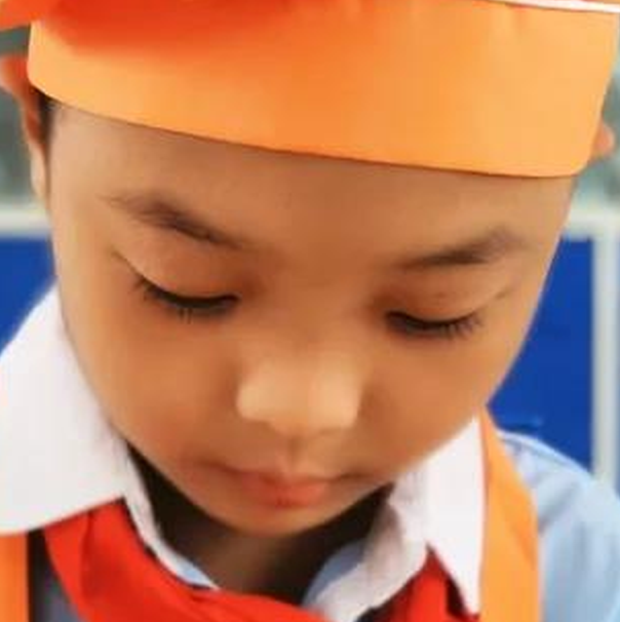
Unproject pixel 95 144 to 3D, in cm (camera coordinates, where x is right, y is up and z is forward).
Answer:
(-7, 5, 68)

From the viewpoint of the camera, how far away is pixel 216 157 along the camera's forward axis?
0.66 metres

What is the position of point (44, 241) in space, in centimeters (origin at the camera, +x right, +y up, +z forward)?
(-26, 7, 216)

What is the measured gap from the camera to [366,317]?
667 mm

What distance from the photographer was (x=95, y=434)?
829 millimetres

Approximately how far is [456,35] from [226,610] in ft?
0.81

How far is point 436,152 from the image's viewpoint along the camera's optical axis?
659mm

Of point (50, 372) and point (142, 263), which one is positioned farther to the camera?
point (50, 372)

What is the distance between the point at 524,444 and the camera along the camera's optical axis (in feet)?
3.07

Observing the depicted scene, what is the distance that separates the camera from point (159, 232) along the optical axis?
663 mm

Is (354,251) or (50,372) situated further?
(50,372)

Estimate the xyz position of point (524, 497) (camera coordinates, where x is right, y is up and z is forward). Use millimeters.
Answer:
(87, -76, 889)

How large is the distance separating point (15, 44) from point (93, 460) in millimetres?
1684

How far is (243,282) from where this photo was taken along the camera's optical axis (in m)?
0.66

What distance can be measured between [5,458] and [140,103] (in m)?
0.21

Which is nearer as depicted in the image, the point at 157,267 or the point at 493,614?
the point at 157,267

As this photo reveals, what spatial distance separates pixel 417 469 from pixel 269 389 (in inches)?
7.7

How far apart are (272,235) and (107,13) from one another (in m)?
0.09

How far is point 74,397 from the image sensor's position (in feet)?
2.74

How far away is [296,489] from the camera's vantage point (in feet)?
2.36

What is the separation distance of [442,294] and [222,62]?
0.10 meters
